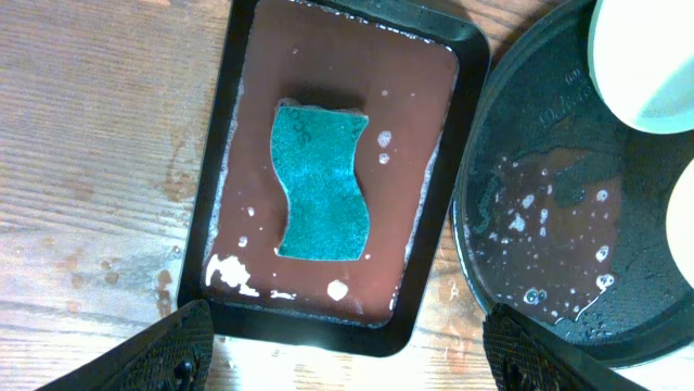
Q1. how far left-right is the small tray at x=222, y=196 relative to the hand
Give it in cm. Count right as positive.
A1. -10.3

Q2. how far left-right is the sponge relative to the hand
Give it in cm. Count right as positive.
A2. -1.9

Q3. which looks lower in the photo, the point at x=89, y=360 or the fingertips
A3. the point at x=89, y=360

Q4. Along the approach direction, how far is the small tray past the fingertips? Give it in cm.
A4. 18.5

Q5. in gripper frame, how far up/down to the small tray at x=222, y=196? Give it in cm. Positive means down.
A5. 5.3

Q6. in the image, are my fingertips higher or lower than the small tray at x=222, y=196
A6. lower

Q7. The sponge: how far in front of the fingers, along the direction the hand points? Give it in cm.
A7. 17.5

